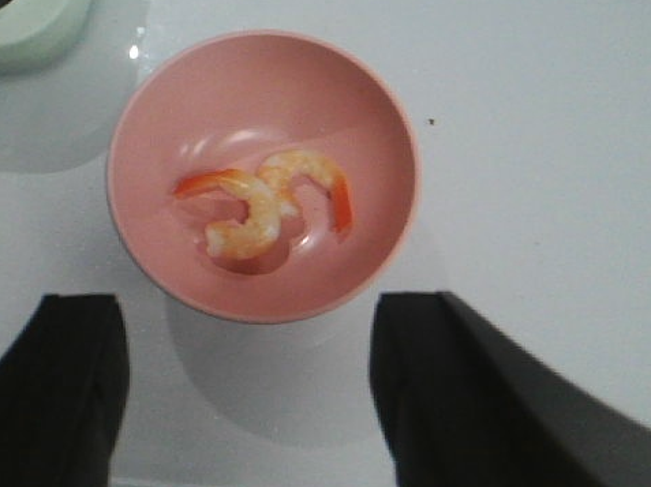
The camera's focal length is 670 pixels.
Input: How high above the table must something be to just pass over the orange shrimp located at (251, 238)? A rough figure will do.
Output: Roughly 2 centimeters.
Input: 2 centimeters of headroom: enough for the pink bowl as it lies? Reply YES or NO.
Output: NO.
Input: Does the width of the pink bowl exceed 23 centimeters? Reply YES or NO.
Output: NO.
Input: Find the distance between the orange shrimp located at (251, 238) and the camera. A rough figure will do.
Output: Roughly 32 centimeters.
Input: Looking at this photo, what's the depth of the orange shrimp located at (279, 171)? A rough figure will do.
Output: Roughly 34 centimeters.
